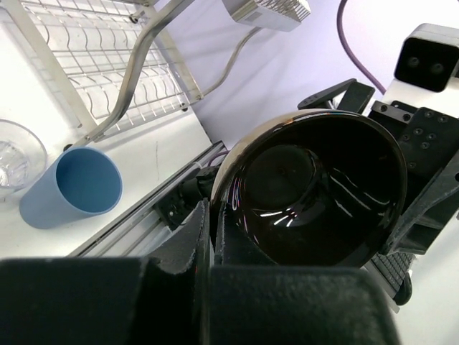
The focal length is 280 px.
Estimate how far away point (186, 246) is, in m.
0.088
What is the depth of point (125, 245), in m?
0.491
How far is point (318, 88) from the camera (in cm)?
73.2
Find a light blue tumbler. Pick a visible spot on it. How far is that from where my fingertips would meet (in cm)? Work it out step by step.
Where the fingertips would meet: pixel (217, 207), depth ≈ 14.9 cm
Light blue tumbler: pixel (80, 187), depth ≈ 40.3 cm
Ahead = object depth - fingertip depth = 40.3 - 14.9 = 25.4 cm
Right of the fingertips ≈ -20.8 cm
Down from the fingertips ≈ 0.1 cm
Distance = √(ahead² + right² + down²) = √(25.4² + (-20.8)² + 0.1²) = 32.8 cm
